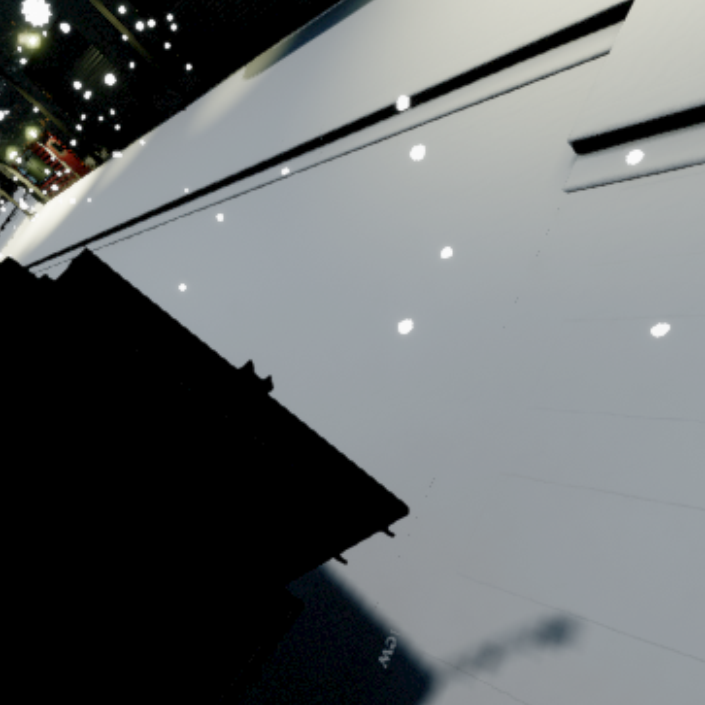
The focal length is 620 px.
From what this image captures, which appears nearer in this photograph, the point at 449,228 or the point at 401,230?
the point at 449,228

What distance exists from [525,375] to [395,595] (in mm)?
2027

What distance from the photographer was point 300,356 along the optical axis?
7.55 metres

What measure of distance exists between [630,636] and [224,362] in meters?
2.89

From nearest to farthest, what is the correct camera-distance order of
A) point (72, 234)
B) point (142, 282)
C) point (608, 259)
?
point (608, 259), point (142, 282), point (72, 234)

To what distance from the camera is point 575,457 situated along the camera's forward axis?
14.9ft

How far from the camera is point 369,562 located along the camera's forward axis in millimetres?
5013

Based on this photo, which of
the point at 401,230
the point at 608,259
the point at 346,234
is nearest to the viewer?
the point at 608,259

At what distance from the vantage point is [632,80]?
20.8ft

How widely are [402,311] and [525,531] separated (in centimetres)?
298

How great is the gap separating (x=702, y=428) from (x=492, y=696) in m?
2.09

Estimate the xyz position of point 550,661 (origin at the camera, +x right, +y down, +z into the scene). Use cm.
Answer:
(115, 185, 379)

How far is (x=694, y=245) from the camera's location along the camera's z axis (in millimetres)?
5097

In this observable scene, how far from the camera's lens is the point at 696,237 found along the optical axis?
5131mm

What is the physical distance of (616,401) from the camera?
4632 millimetres

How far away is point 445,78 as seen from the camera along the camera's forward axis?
886 centimetres

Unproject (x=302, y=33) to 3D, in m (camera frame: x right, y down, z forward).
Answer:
(-1.35, -7.57, 15.60)

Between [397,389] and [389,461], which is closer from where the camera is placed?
[389,461]

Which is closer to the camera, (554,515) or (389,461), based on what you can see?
(554,515)

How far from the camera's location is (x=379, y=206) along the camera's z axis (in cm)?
853

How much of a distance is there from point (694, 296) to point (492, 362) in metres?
1.48

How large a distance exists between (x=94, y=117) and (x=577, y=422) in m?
24.9

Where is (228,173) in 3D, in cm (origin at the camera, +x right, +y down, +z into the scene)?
(-263, -363, 1287)
